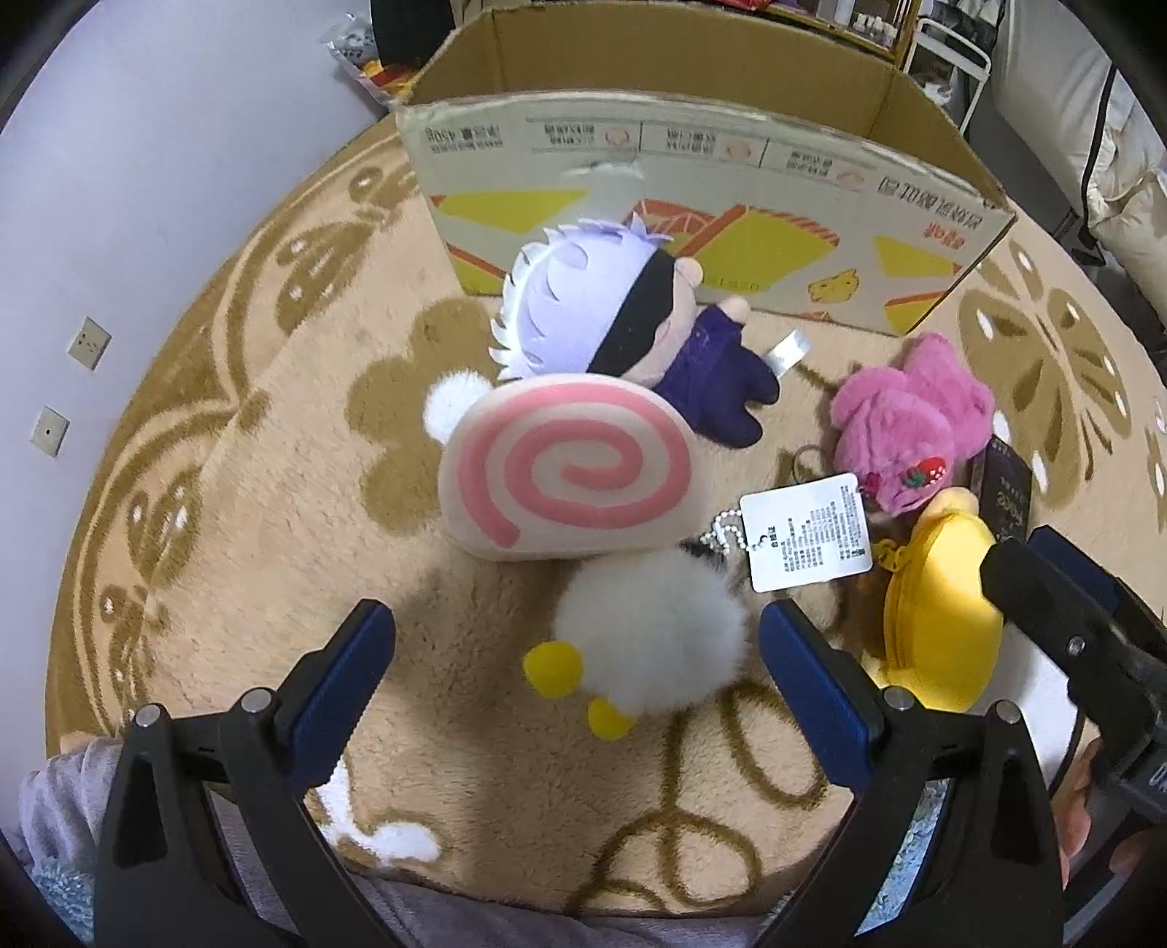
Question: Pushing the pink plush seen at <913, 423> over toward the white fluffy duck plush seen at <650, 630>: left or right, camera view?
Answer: left

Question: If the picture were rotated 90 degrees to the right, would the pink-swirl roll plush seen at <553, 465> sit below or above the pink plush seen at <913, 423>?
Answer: above

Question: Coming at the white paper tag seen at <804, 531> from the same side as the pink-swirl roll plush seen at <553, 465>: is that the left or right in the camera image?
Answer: left

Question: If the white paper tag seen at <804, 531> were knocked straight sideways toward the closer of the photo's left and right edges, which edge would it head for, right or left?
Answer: right

